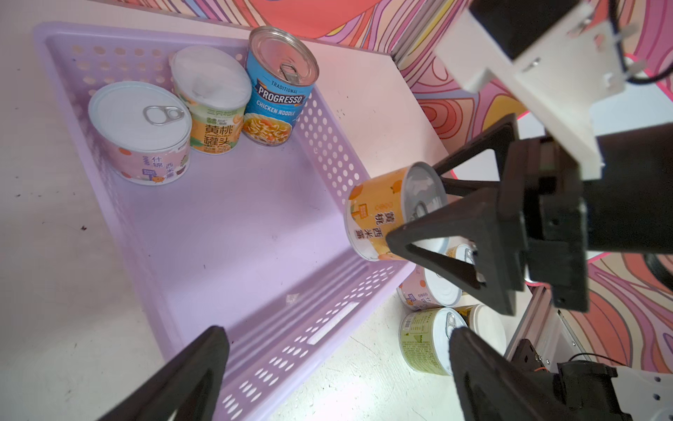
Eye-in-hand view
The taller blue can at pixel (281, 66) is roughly 6.8 cm across.
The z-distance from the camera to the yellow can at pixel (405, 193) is 17.6 cm.
